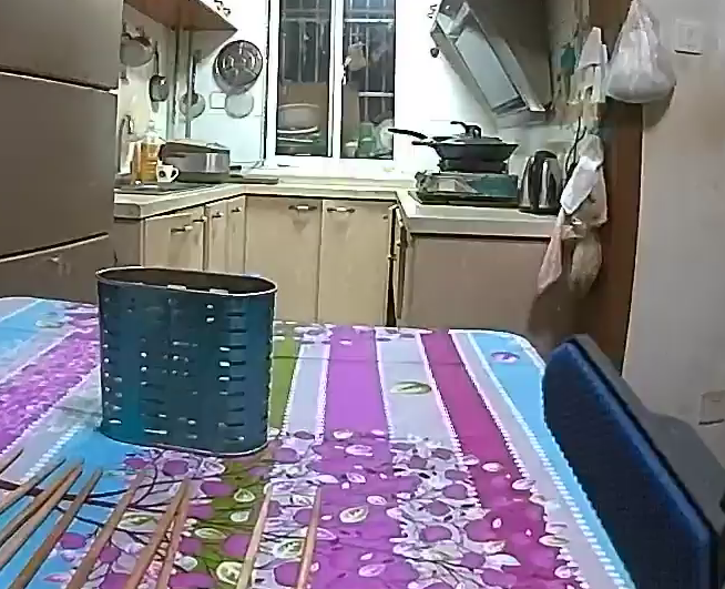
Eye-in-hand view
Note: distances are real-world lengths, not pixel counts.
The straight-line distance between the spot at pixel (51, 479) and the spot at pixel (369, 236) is 2.97 m.
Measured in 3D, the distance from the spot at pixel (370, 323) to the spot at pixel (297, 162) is 1.07 m.
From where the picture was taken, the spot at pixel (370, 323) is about 3.51 m away.
